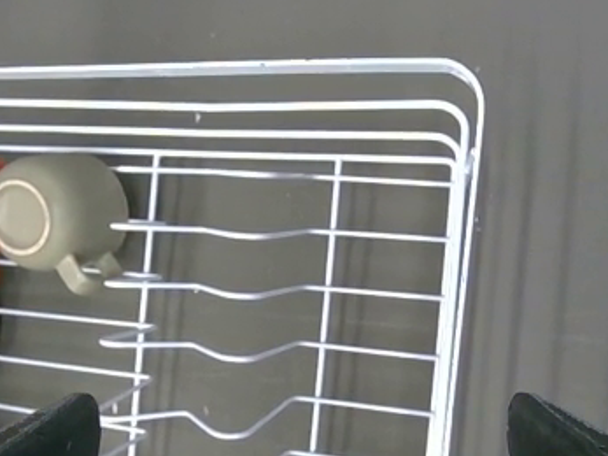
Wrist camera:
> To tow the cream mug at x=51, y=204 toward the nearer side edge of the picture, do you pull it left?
yes
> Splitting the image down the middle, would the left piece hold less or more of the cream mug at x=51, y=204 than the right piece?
more
